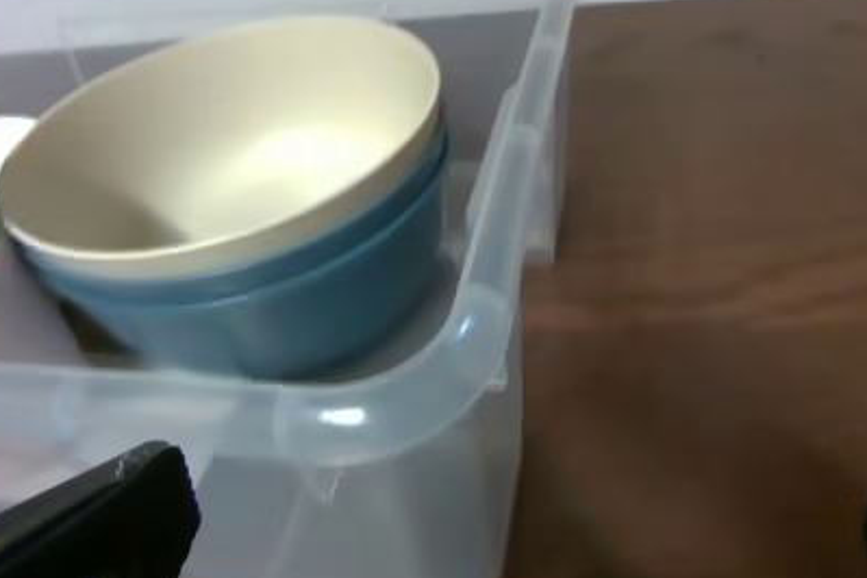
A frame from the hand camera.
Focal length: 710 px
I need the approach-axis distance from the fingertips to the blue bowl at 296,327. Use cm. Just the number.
13.6

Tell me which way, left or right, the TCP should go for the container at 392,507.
left

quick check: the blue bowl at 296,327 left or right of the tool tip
left

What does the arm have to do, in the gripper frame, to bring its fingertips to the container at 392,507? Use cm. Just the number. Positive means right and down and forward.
-2.9, 4.7, 4.8

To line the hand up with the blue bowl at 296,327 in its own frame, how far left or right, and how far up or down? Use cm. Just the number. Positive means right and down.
-7.7, 5.3

